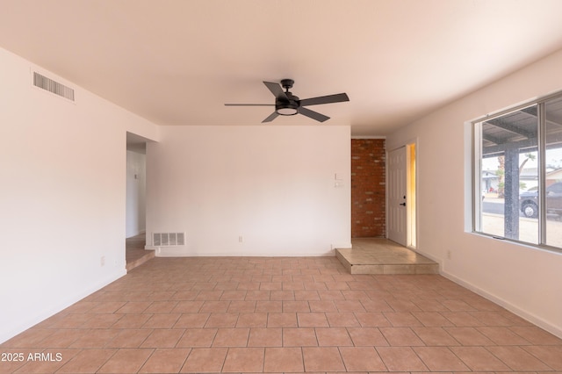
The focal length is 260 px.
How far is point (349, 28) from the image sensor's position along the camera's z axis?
2.04 metres

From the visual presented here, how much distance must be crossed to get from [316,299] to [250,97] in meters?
2.69

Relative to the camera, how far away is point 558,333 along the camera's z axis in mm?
2350

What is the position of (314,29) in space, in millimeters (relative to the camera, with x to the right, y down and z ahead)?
(261, -1216, 2045)

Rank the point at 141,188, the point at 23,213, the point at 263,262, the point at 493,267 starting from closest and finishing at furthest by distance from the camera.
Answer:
the point at 23,213, the point at 493,267, the point at 263,262, the point at 141,188

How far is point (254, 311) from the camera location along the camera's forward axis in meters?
2.88

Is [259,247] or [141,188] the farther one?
[141,188]

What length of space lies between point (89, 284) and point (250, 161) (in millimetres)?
3155

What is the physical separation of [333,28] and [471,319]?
305 centimetres

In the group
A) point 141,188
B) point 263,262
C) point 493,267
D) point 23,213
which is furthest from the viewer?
point 141,188

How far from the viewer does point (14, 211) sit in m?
2.44

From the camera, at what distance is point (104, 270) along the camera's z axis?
3646 mm

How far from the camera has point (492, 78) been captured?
115 inches

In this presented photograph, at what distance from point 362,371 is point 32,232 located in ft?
10.6

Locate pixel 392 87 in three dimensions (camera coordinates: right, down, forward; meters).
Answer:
(1.35, -1.21, 3.23)

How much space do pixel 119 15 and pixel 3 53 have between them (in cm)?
141

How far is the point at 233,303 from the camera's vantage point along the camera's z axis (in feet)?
10.1

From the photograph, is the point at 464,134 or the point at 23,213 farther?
the point at 464,134

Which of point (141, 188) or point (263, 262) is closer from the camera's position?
point (263, 262)

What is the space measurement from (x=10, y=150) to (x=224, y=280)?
109 inches

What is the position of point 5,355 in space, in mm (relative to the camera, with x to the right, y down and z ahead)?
(-2218, 1355, 2135)

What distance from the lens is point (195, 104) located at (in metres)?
3.86

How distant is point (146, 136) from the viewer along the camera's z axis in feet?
15.6
